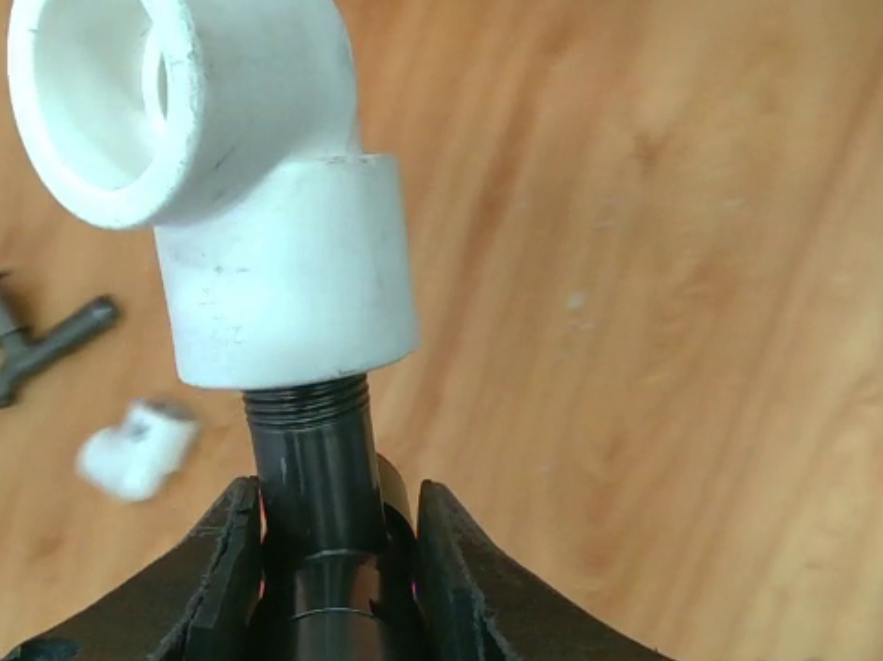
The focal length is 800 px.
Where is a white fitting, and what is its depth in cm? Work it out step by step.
Pixel: (131, 454)
Edges: (116, 426), (168, 474)
Size in the image = √((168 − 116)² + (474 − 426)²) = 71 px
Real size ≈ 3.8 cm
Depth = focal length × real size ÷ size in the image = 800 × 3.8 ÷ 71 = 42.8 cm
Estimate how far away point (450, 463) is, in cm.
39.2
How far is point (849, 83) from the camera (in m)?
0.335
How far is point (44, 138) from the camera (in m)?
0.099
